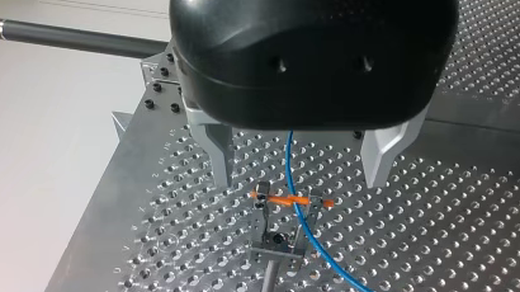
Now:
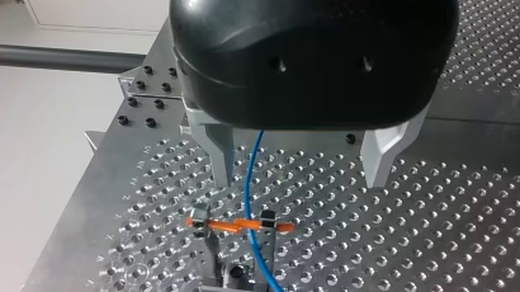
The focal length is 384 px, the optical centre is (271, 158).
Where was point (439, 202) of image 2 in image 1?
[433, 195]
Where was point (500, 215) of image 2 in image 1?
[486, 209]
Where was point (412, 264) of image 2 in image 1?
[408, 247]
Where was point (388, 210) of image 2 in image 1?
[389, 199]
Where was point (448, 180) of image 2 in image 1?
[442, 177]
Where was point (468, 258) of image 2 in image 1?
[456, 245]
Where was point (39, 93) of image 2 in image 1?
[39, 68]
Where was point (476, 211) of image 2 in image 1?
[465, 205]
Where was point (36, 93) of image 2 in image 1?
[35, 67]
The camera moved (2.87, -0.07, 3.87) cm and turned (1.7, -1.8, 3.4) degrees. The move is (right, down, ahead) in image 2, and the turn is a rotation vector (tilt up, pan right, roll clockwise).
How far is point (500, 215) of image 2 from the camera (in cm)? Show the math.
Same point in image 1: (486, 209)
Lens distortion: small
Corrected for the turn = (486, 209) rotated by (-1.7, 1.8, -3.4) degrees = (506, 208)
Disparity in y = 208 - 215 = -7 px, too small to triangulate
Estimated depth ≈ 34.2 cm
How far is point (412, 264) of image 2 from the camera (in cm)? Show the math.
Same point in image 1: (408, 247)
Lens distortion: small
Corrected for the turn = (408, 247) rotated by (-1.7, 1.8, -3.4) degrees = (428, 251)
Disparity in x = 428 - 412 = 16 px
Pixels from centre = 428 - 271 = 157 px
Depth = (focal length * move right - pixels from centre * move ahead) / disparity = (384 * 2.87 - 157 * 3.87) / 16 = (1102.08 - 607.59) / 16 = 494.49 / 16 = 30.9 cm
